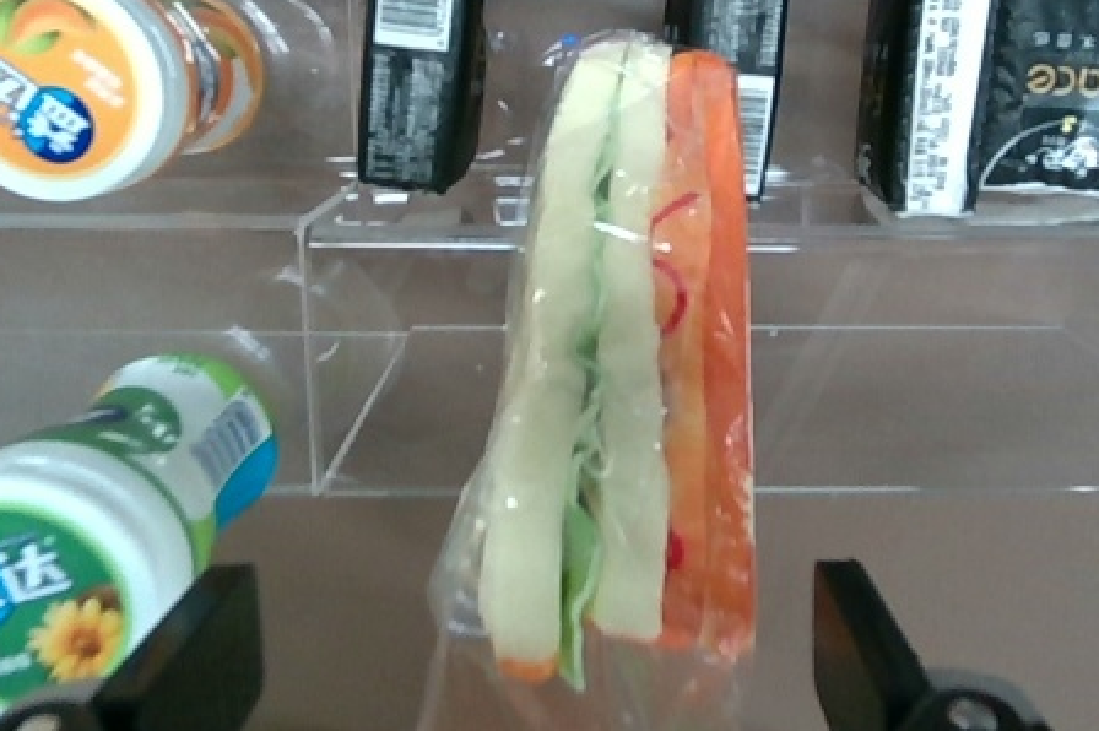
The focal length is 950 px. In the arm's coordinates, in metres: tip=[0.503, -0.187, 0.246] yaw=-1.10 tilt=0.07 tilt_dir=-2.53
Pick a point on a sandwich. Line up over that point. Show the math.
Sandwich: pixel (614, 371)
Going straight down, the gripper lands at: (549, 532)
Error right in the picture ≈ 0.012 m
Error up in the picture ≈ 0.021 m
Picture right, in the arm's axes = (cos(yaw), sin(yaw)) = (cos(-1.10), sin(-1.10)) = (0.454, -0.891)
Picture up, in the arm's axes = (-sin(yaw), cos(yaw)) = (0.891, 0.454)
Move = error right × picture right + error up × picture up = 0.012 × (0.454, -0.891) + 0.021 × (0.891, 0.454) = (0.024, -0.001) m
Target = tip + move = (0.503, -0.187) + (0.024, -0.001) = (0.527, -0.188) m
Length of the move = √(0.024² + (-0.001)²) = 0.024 m
Lined up to begin with (within 0.02 m)? 0.024 ≥ 0.02, so no
